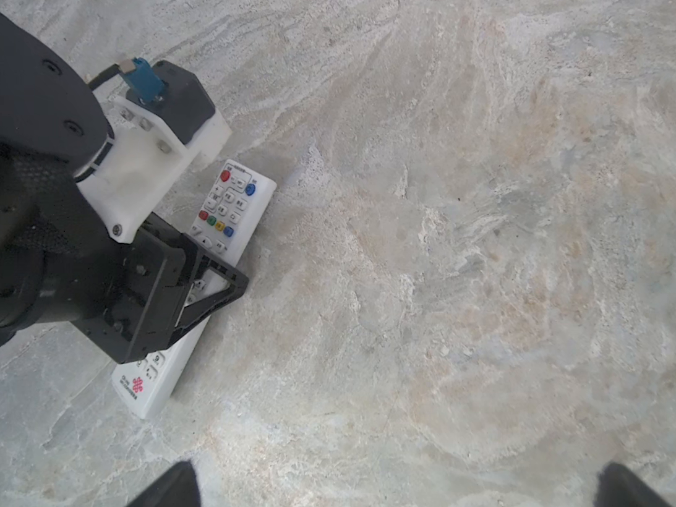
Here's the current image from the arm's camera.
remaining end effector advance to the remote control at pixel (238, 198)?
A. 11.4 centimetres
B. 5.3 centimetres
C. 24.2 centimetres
C.
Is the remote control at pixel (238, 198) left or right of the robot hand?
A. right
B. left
B.
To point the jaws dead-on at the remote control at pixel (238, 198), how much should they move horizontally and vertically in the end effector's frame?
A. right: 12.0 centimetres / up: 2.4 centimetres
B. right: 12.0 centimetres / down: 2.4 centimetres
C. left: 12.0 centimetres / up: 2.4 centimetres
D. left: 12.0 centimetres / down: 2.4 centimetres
D.
